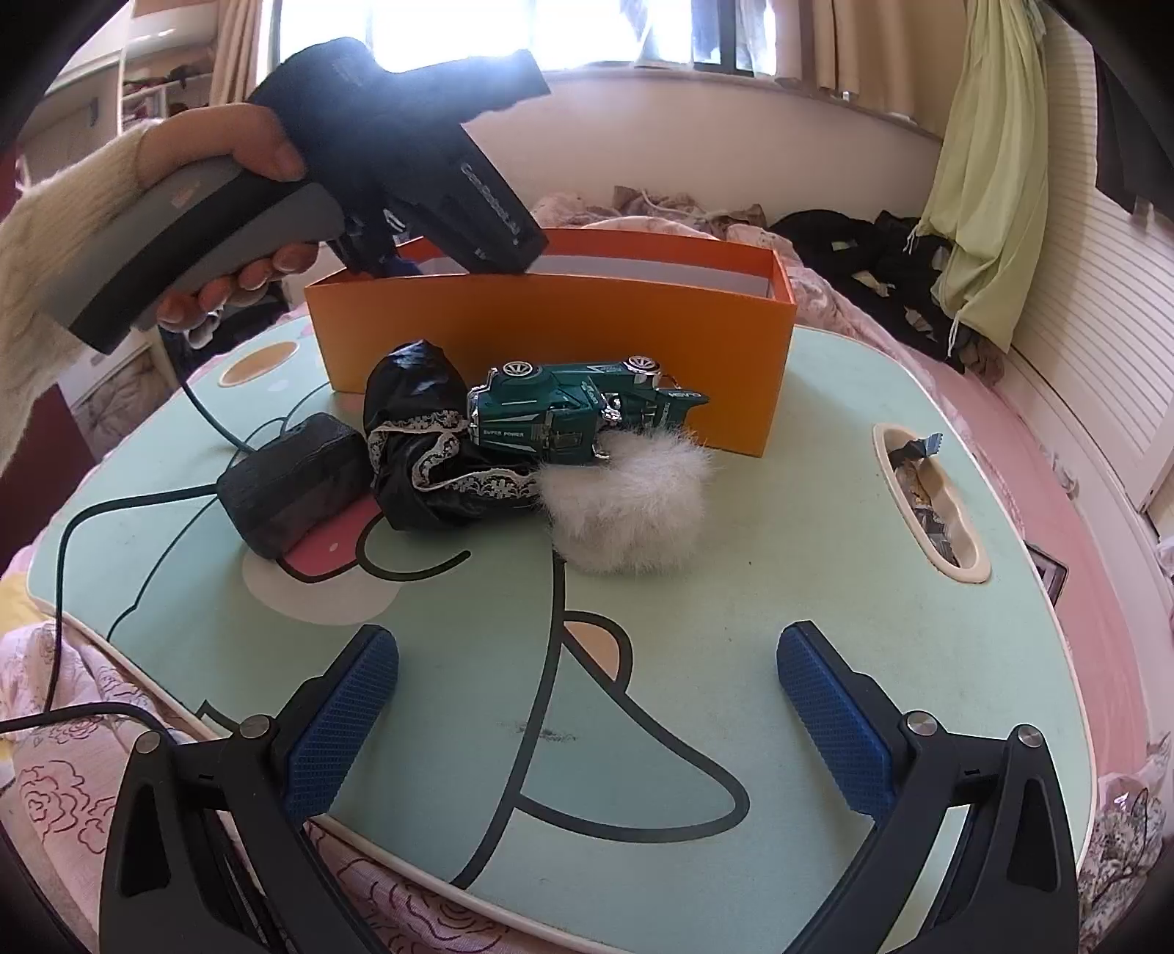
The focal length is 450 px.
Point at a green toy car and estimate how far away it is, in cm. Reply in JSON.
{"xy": [580, 412], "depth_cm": 13.0}
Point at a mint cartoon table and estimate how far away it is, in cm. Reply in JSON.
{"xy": [771, 573], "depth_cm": 14.6}
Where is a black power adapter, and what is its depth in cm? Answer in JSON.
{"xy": [294, 485], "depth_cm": 14.1}
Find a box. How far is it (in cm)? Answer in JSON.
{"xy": [551, 331], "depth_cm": 17.5}
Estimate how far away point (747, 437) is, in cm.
18.9
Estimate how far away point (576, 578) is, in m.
0.141
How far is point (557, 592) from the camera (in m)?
0.137
